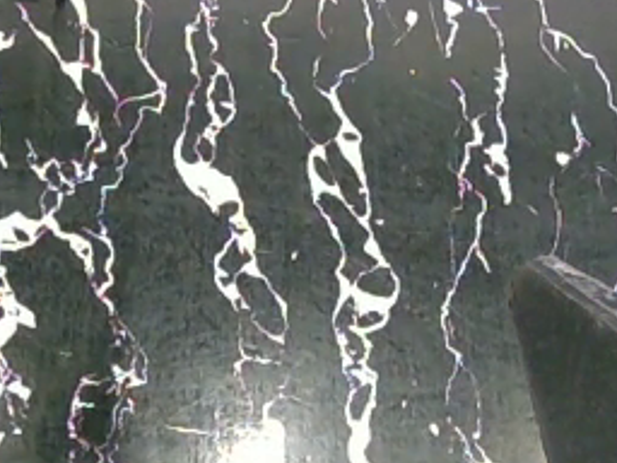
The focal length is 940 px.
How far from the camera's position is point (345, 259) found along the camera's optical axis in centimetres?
37.9

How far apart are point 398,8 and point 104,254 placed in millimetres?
170

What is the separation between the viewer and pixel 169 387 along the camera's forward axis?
34.8 centimetres

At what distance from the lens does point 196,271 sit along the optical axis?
14.22 inches

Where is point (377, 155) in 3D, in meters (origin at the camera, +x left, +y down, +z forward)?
(-0.028, -0.032, 0.394)

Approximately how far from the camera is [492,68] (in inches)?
16.49

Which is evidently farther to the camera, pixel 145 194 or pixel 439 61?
pixel 439 61

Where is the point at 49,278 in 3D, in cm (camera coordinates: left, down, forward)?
(9.6, 1.7, 34.6)

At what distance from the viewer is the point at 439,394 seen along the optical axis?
0.38 meters

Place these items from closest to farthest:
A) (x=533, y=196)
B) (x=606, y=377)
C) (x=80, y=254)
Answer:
(x=606, y=377), (x=80, y=254), (x=533, y=196)

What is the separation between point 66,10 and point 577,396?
11.81 inches

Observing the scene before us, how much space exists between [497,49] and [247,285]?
0.525 ft

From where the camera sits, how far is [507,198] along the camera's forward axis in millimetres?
404

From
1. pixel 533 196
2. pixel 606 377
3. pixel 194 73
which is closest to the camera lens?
pixel 606 377

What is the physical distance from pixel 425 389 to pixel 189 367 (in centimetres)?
9.3

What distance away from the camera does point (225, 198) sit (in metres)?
0.37

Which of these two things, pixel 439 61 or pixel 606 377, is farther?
pixel 439 61

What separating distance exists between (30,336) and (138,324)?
0.04 meters

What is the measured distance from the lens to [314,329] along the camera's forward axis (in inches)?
14.51

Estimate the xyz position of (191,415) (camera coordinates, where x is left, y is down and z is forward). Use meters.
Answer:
(0.043, 0.067, 0.348)

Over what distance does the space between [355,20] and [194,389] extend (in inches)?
6.77

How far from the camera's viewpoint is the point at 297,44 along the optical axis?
39.6cm
